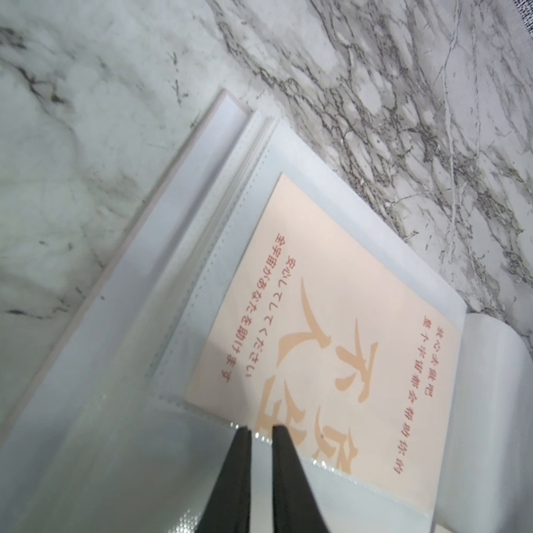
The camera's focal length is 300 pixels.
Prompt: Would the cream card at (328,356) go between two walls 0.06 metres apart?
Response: nope

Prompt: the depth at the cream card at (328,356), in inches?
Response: 5.1 inches

